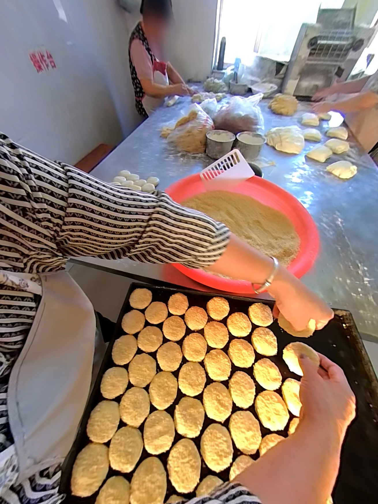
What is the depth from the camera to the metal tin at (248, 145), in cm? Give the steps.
Edge pixels: (235, 142), (265, 142)
Actual size parallel to the image plane ≈ 16.5 cm
Apparent size = 265 - 235 = 30 px
Focal length ≈ 160 px
Depth = focal length × actual size / apparent size = 160 × 16.5 / 30 = 88.0 cm
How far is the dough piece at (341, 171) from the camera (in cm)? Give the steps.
Edge pixels: (326, 169), (357, 169)
Actual size parallel to the image plane ≈ 15.9 cm
Apparent size = 357 - 326 = 31 px
Depth = focal length × actual size / apparent size = 160 × 15.9 / 31 = 82.1 cm
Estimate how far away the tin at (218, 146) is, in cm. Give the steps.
Edge pixels: (216, 129), (216, 160)
Actual size parallel to the image plane ≈ 16.6 cm
Apparent size = 160 - 129 = 31 px
Depth = focal length × actual size / apparent size = 160 × 16.6 / 31 = 85.7 cm
